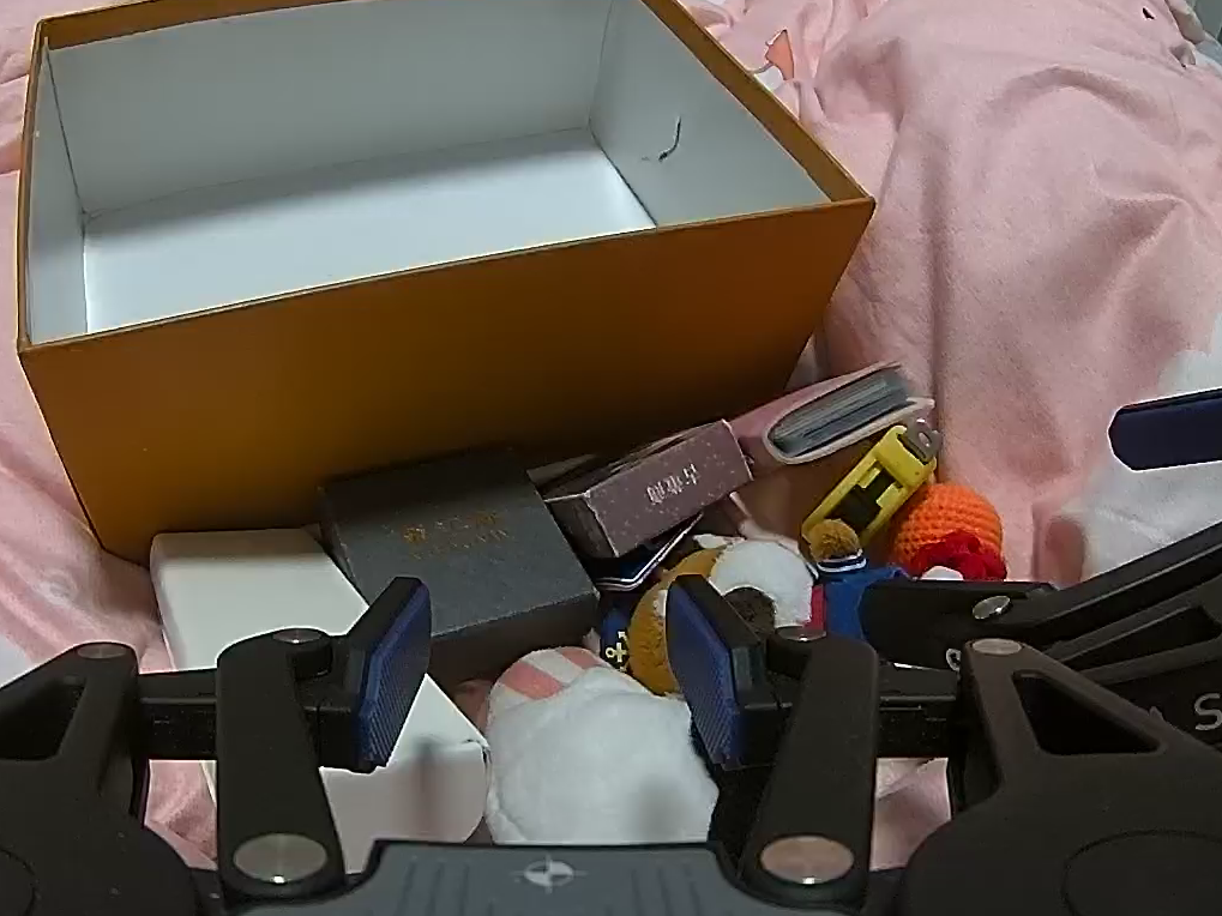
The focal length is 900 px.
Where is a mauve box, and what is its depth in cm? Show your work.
Location: (651, 495)
Opposite edges: (561, 530), (745, 457)
Apparent size = sqrt((745 - 561)^2 + (530 - 457)^2) = 198 px
Physical size ≈ 6.6 cm
Depth = focal length * physical size / apparent size = 900 * 6.6 / 198 = 30.0 cm
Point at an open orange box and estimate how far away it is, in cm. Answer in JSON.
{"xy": [423, 351], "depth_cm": 28.1}
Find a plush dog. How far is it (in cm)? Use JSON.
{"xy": [771, 570], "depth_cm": 25.5}
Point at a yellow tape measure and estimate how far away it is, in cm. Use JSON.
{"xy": [867, 483], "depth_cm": 27.8}
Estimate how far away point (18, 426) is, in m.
0.31
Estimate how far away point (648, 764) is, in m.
0.21
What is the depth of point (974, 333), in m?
0.30
